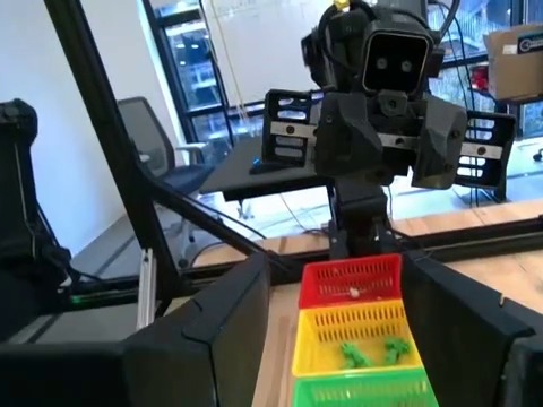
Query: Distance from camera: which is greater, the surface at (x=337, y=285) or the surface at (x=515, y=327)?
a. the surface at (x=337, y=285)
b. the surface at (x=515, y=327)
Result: a.
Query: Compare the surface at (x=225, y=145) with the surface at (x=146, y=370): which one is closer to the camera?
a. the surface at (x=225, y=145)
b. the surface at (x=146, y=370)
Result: b.
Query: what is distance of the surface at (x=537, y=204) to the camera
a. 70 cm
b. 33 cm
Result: a.
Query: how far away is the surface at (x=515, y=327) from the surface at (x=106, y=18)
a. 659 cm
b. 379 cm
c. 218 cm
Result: b.
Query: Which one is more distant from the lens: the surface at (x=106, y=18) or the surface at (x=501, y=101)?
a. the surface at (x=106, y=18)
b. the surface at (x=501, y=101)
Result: a.
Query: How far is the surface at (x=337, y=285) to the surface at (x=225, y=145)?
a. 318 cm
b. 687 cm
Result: a.
